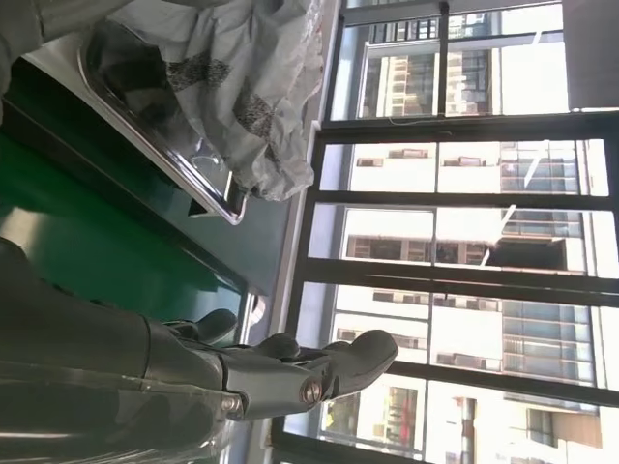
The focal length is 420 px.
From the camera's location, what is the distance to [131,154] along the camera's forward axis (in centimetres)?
36.7

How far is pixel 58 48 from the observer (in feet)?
0.693

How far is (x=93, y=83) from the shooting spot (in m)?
0.232

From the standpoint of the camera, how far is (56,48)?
0.211 m

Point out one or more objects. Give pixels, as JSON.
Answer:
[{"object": "package", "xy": [260, 68]}]
